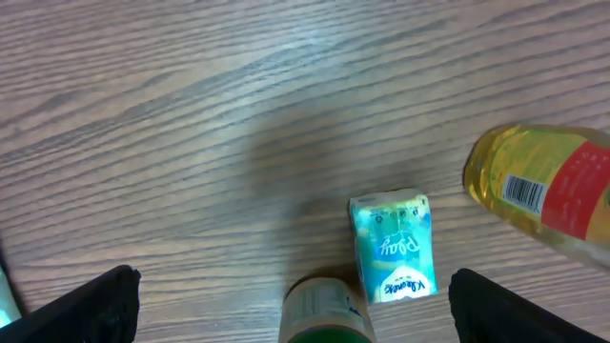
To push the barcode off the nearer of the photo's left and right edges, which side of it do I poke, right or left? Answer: left
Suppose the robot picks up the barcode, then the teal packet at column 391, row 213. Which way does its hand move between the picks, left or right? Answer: left
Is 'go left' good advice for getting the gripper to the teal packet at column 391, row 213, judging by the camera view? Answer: no
